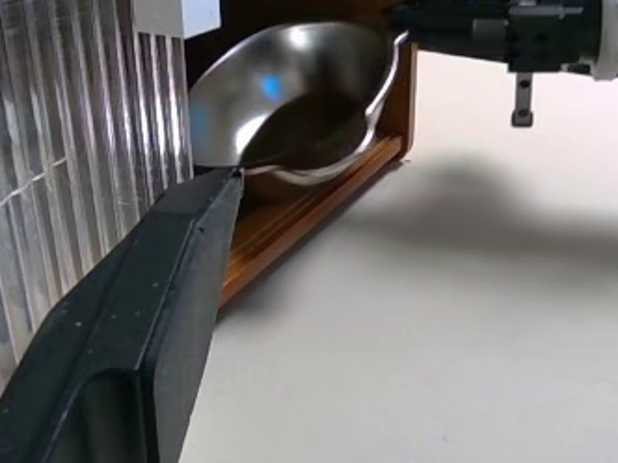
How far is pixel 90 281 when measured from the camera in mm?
80

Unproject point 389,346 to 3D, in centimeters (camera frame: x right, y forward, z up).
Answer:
(3.4, 31.2, -4.8)

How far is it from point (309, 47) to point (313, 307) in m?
0.15

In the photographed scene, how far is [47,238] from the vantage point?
22.5cm

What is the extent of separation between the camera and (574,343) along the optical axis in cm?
30.5

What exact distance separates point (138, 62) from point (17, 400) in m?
0.18

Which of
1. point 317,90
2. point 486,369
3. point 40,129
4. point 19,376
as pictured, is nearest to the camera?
point 19,376

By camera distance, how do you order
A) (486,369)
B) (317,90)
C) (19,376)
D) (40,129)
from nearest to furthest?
(19,376) → (40,129) → (486,369) → (317,90)

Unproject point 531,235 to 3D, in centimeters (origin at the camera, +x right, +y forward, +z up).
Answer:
(11.7, 37.9, -0.2)

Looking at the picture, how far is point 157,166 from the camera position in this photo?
0.838ft

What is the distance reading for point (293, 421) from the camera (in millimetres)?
279

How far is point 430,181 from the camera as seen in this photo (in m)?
0.44

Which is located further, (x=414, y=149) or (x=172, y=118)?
(x=414, y=149)

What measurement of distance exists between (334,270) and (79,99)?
0.17 m

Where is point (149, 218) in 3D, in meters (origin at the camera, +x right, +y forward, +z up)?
(-0.018, 0.089, 0.002)

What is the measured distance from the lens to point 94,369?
0.07m

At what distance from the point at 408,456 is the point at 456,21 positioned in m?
0.23

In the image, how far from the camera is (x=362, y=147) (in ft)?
1.14

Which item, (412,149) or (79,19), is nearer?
(79,19)

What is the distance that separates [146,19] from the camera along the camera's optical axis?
0.752 ft

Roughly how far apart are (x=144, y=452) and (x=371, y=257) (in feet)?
0.97

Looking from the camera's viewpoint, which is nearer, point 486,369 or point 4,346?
point 4,346

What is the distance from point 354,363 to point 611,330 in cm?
11.2
